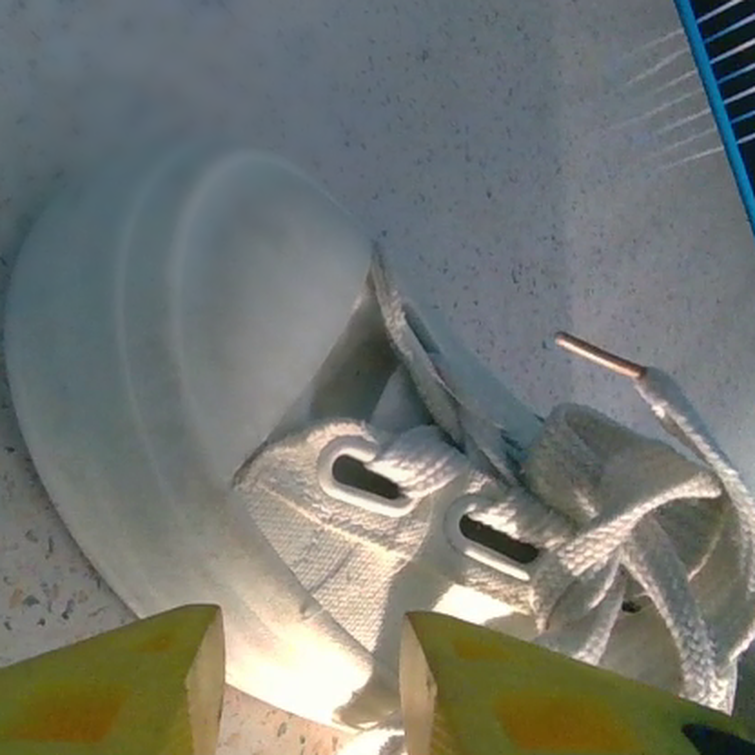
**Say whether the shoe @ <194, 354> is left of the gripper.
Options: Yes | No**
Yes

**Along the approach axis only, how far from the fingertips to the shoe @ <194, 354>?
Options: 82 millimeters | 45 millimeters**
45 millimeters

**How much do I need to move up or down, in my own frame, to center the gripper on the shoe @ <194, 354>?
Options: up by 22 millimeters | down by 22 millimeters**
up by 22 millimeters

